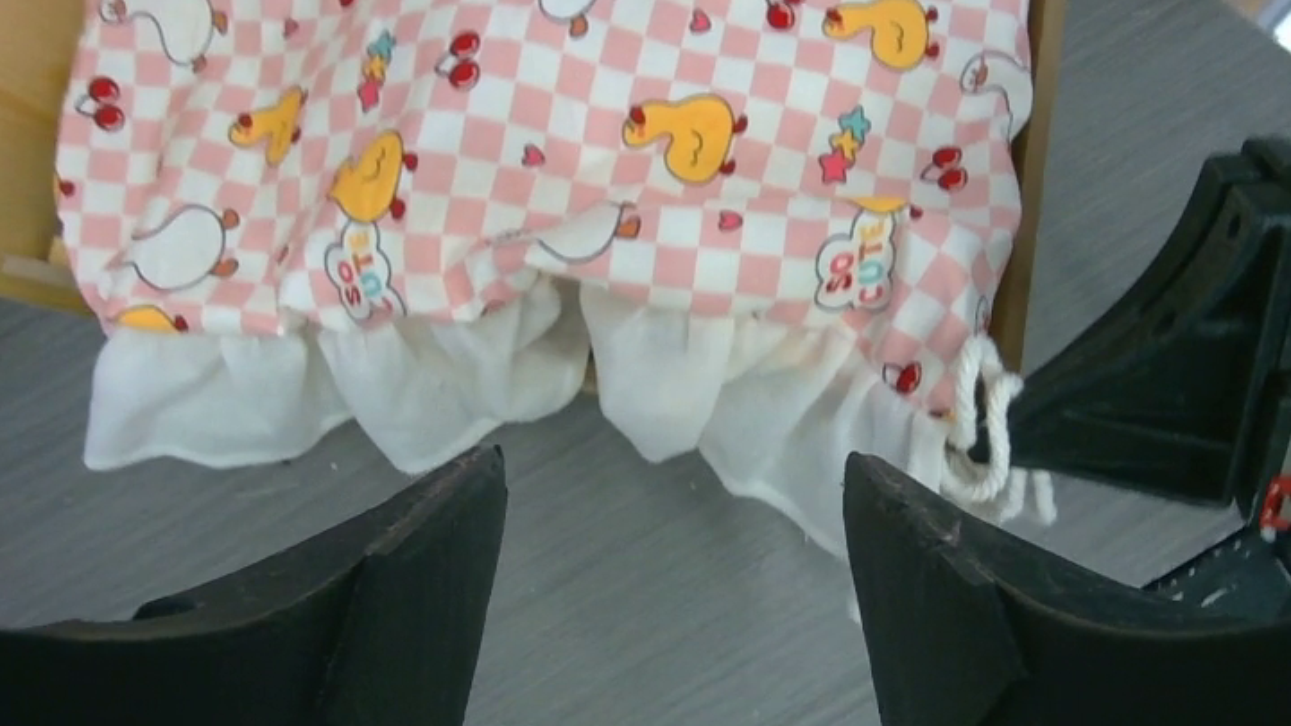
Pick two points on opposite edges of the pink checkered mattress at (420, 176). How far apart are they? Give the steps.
Real size ≈ 43.8 cm
Edges: (58, 176), (1013, 176)
Size in the image = 1013 − 58 = 955 px
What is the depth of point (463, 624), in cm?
12.3
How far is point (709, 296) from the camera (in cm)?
30.4
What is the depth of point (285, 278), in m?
0.317
